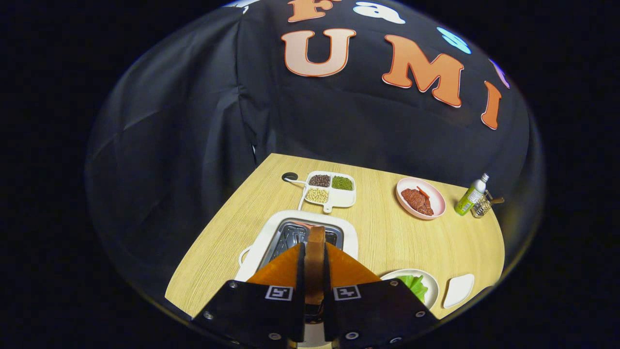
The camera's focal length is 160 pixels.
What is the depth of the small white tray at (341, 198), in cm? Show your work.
True size ≈ 15.5 cm
Opposite edges: (304, 189), (356, 195)
Size in the image = √((356 − 304)² + (195 − 189)²) = 52 px
Depth = focal length × true size ÷ size in the image = 160 × 15.5 ÷ 52 = 47.7 cm
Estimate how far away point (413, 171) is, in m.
0.652
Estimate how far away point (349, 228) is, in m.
0.186
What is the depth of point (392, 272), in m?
0.247
